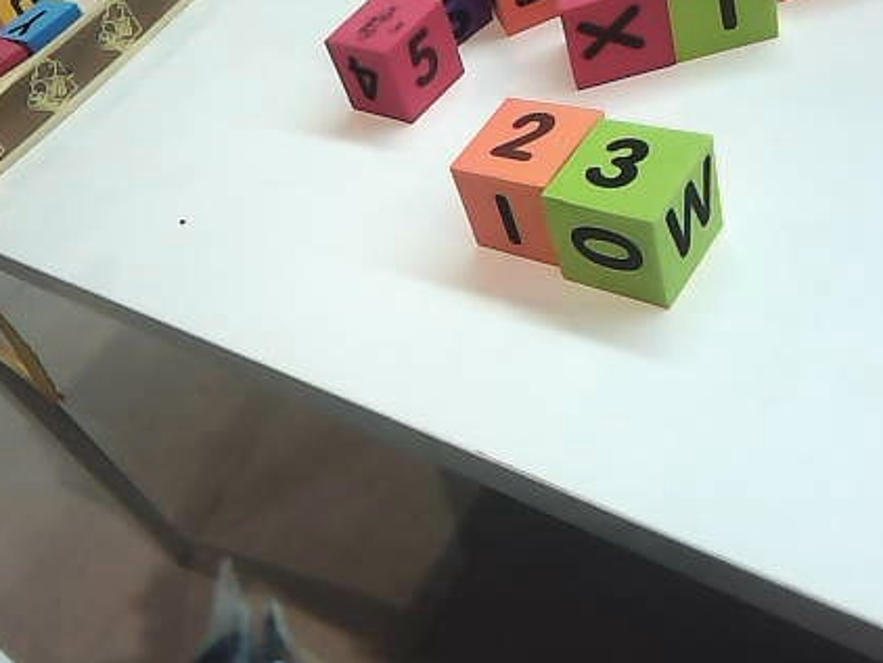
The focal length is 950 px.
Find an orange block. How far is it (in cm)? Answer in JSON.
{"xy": [526, 143], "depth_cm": 41.1}
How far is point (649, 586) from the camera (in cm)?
106.4
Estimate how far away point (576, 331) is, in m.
0.39
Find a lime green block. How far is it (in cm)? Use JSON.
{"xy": [632, 201], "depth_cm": 36.5}
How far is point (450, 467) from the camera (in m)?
0.39
